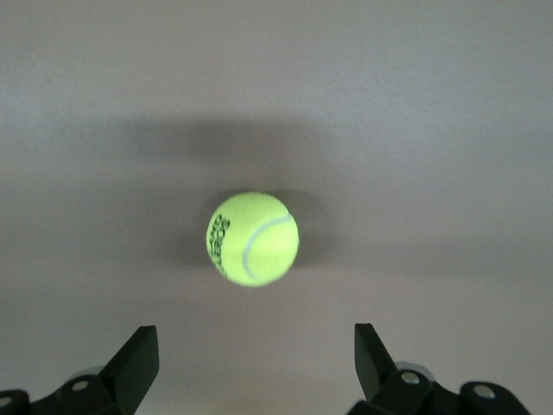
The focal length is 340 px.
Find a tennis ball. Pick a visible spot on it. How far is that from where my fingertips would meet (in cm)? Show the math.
Where the fingertips would meet: pixel (256, 330), depth ≈ 16.4 cm
Tennis ball: pixel (252, 239), depth ≈ 21.0 cm
Forward = object depth − fingertip depth = 21.0 − 16.4 = 4.6 cm
Right of the fingertips ≈ -0.5 cm
Down from the fingertips ≈ -4.0 cm
Distance = √(forward² + right² + down²) = √(4.6² + (-0.5)² + (-4.0)²) = 6.1 cm
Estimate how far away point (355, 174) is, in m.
0.256
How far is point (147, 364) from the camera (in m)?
0.137
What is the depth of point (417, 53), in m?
0.234
